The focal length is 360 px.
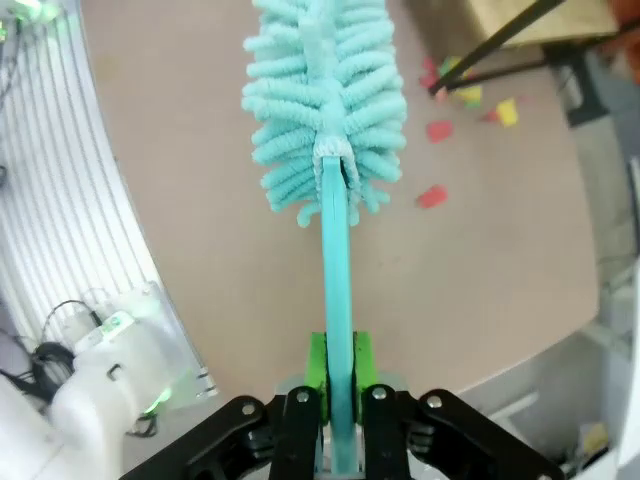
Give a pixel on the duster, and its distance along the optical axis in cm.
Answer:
[325, 90], 12.3 cm

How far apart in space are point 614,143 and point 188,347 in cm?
192.3

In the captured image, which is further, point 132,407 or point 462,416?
point 132,407

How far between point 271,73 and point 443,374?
461mm

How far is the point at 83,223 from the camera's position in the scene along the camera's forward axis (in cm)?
55.6

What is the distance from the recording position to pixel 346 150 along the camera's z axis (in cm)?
12.2

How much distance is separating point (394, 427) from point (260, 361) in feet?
1.291

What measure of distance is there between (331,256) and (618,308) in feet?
6.713

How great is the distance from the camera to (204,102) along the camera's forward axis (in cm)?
40.0

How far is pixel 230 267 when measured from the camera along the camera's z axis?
1.425 feet

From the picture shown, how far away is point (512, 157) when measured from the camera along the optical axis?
1.371ft

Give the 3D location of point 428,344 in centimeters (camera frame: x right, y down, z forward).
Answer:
(14.8, 13.0, 45.8)

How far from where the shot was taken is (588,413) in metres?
1.503

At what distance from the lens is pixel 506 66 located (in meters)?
0.396

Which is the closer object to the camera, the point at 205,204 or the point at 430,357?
the point at 205,204

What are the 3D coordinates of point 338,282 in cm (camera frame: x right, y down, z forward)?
(0.7, 1.2, 12.5)

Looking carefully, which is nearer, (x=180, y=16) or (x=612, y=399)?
(x=180, y=16)

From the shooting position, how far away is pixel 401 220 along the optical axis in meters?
0.430
